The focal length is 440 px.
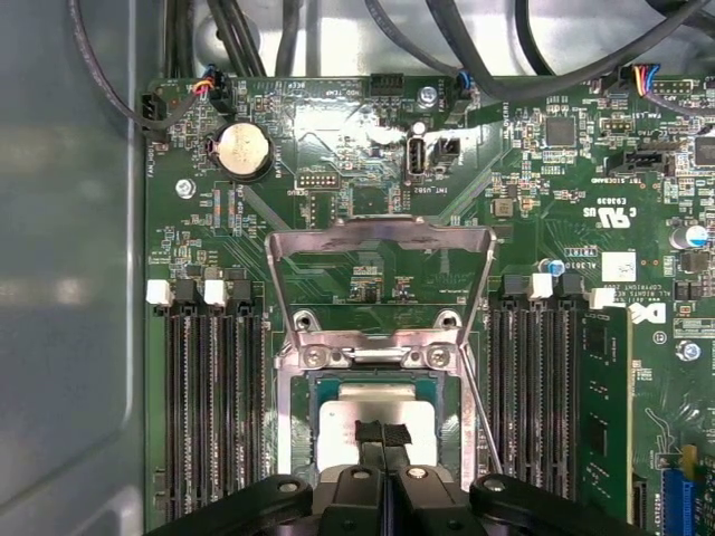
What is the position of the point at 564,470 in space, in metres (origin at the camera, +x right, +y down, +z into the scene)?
(0.080, 0.076, 0.169)

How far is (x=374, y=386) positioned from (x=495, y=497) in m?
0.068

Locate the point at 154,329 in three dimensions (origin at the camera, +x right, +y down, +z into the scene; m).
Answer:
(-0.079, 0.022, 0.171)

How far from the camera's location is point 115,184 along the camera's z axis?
159mm

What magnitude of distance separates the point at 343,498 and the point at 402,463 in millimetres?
30

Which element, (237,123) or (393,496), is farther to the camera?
(237,123)

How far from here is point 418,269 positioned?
0.173 meters

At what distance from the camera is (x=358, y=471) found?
0.117 m

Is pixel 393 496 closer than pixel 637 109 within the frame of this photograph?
Yes

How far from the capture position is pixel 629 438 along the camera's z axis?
138 millimetres

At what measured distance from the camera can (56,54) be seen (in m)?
0.128

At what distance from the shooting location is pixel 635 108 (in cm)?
17.2

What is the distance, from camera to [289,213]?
173 millimetres

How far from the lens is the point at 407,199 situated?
173mm

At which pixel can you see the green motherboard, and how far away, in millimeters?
(336, 146), 173 millimeters

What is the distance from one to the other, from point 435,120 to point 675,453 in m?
0.161

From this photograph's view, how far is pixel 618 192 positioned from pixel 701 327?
0.203 feet
